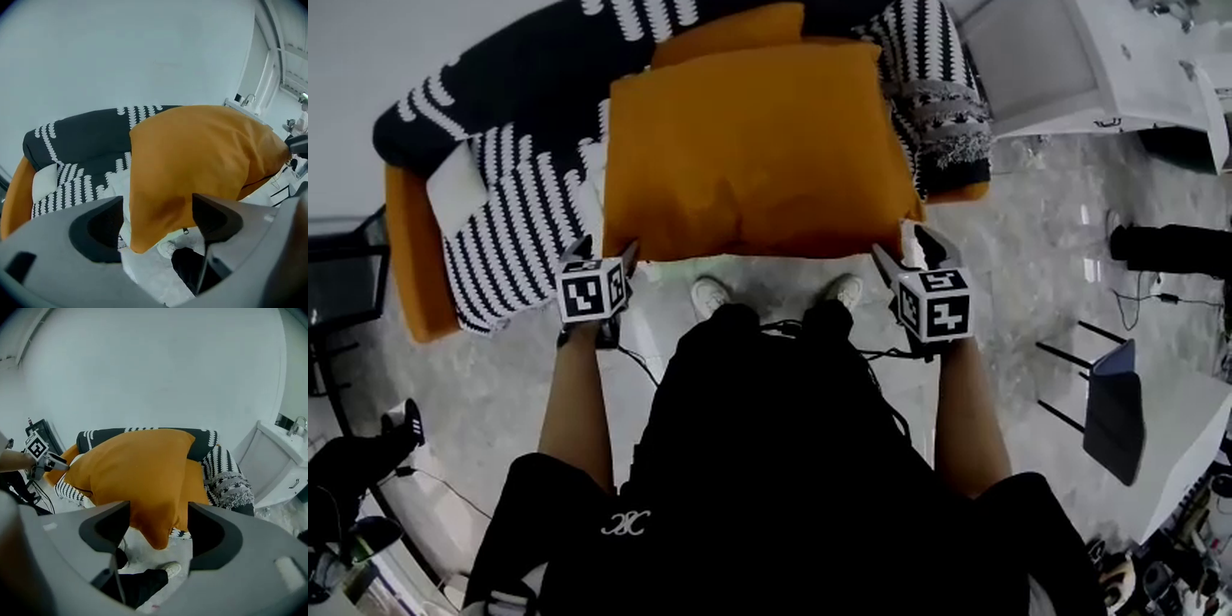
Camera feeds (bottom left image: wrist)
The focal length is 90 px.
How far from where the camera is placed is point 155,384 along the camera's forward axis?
21.08 inches

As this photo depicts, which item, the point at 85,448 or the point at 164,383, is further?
the point at 85,448

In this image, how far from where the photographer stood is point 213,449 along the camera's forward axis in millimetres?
651

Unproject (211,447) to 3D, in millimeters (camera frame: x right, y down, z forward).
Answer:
(471, -114, 660)

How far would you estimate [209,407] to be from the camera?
0.548m

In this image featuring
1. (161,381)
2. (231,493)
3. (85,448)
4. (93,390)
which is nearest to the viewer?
(231,493)

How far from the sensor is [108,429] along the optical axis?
858 mm

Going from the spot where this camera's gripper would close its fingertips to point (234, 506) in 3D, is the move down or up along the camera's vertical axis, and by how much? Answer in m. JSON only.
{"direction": "down", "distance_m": 0.172}

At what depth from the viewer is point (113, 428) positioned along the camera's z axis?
33.94 inches

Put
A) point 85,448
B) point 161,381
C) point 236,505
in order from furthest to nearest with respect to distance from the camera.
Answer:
point 85,448
point 161,381
point 236,505

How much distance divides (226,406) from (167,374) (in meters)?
0.500

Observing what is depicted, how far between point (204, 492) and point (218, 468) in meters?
0.256

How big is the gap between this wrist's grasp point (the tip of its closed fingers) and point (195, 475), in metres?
0.432

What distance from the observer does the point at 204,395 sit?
50.6 centimetres

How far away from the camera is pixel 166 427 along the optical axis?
2.452 feet

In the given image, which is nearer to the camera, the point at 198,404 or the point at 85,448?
the point at 198,404

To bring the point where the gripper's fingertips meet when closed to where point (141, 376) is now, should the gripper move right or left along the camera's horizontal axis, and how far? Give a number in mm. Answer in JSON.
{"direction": "left", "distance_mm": 97}

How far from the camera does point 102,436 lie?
0.861 m

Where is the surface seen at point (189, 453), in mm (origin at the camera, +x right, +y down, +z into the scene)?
(303, -75, 745)

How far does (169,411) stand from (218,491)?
0.669 m

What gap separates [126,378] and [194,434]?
70.2cm

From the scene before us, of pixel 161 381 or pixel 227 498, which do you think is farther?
pixel 161 381

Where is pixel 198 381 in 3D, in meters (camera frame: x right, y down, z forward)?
(0.305, -0.555, 0.454)

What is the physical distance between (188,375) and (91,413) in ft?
3.195

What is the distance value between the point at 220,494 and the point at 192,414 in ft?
1.984

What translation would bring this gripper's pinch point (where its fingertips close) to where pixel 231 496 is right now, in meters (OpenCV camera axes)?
(0.393, 0.133, 0.251)

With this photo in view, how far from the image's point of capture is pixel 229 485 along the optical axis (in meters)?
0.402
